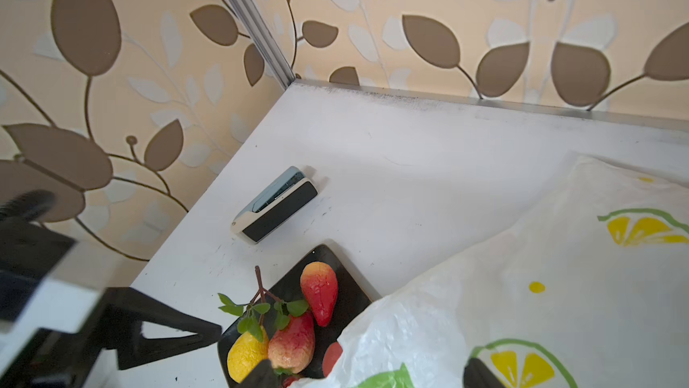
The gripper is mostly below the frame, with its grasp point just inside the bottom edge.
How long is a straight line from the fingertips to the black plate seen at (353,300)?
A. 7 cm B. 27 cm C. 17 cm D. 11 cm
B.

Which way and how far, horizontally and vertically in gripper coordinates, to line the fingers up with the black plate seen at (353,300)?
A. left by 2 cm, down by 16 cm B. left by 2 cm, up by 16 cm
A.

